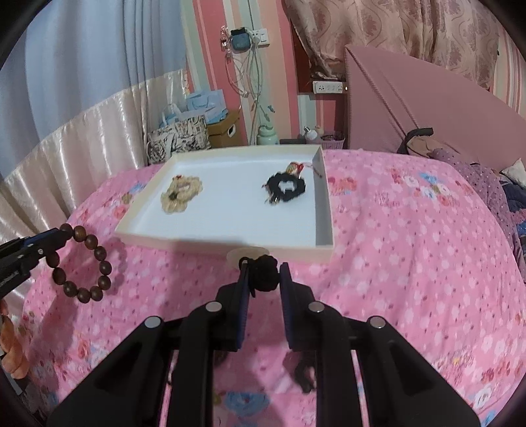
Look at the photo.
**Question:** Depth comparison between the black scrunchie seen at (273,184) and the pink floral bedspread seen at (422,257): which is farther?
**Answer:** The black scrunchie.

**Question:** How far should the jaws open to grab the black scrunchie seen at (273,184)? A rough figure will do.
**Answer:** About 0.06 m.

